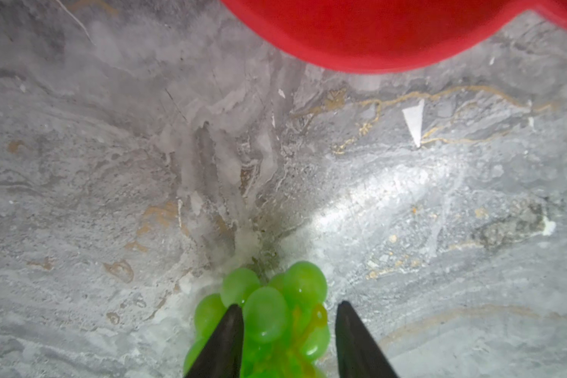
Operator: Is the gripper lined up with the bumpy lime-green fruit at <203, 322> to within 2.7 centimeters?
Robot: No.
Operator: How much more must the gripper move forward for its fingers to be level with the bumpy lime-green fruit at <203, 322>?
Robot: Something like 0.8 inches.
